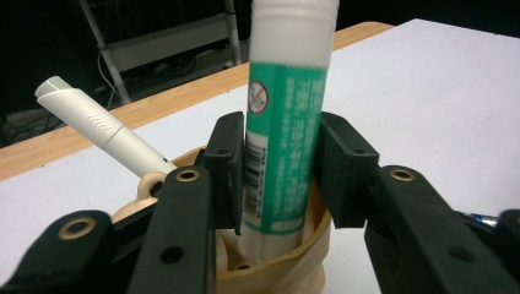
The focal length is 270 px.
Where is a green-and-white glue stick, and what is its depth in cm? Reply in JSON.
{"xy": [285, 141], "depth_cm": 7.8}
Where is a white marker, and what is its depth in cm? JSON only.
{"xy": [97, 125], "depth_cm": 9.4}
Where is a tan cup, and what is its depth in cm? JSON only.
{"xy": [288, 270], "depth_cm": 8.3}
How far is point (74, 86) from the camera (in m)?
1.415
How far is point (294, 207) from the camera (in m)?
0.088
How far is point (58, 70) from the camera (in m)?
1.347
